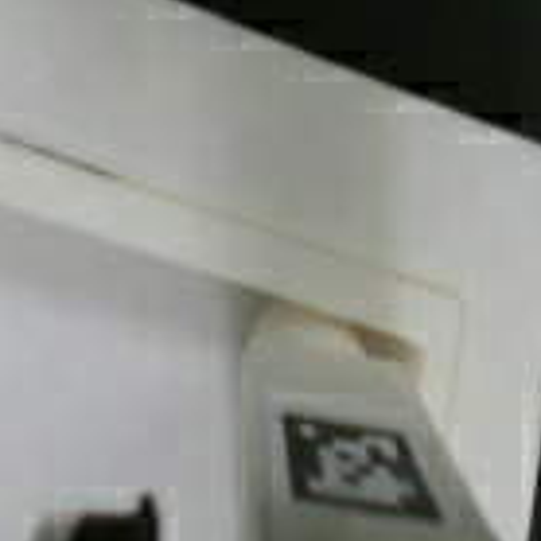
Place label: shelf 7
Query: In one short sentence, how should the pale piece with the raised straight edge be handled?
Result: Move slowly near its raised edge so that nothing bumps or scrapes it.
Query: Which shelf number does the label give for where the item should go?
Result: Shelf 7
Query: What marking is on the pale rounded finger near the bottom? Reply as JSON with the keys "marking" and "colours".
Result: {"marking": "square blocky tag pattern", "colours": ["black", "white"]}
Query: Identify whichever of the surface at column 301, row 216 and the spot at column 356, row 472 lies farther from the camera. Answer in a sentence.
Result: That's the surface at column 301, row 216.
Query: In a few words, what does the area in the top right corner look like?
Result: A plain, very dark background
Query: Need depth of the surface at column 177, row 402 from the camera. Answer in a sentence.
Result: That's 15.0 cm.
